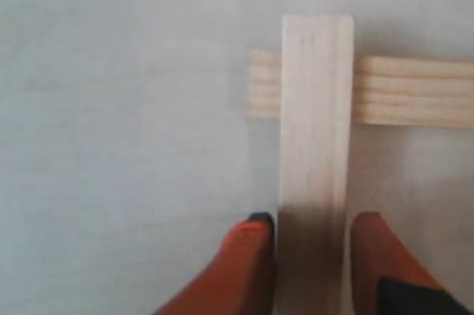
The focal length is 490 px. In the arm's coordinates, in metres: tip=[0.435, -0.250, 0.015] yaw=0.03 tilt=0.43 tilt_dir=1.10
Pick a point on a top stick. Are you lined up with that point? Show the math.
Top stick: pixel (317, 120)
Spot straight below the gripper: (317, 247)
Gap right in the image ≈ -0.002 m
Gap up in the image ≈ 0.031 m
Image right, in the arm's axes = (cos(yaw), sin(yaw)) = (cos(0.03), sin(0.03)) = (1.000, 0.030)
Image up, in the arm's axes = (-sin(yaw), cos(yaw)) = (-0.030, 1.000)
Move = gap right * image right + gap up * image up = -0.002 * (1.000, 0.030) + 0.031 * (-0.030, 1.000) = (-0.003, 0.031) m
New position = tip + move = (0.435, -0.250) + (-0.003, 0.031) = (0.432, -0.219) m
Length of the move = sqrt((-0.003)^2 + 0.031^2) = 0.031 m
Lined up (within 0.02 m)? 0.031 >= 0.02, so no
